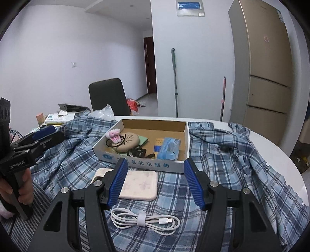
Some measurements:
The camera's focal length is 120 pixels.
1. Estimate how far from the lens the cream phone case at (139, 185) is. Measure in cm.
About 22 cm from the camera.
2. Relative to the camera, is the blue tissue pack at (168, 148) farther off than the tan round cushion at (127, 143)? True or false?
False
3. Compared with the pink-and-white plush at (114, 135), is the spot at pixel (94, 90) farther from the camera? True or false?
True
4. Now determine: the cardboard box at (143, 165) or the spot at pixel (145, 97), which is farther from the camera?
The spot at pixel (145, 97), I'd say.
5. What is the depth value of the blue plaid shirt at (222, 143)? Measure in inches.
Approximately 11 in.
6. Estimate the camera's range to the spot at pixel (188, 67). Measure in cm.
I'd say 118 cm.
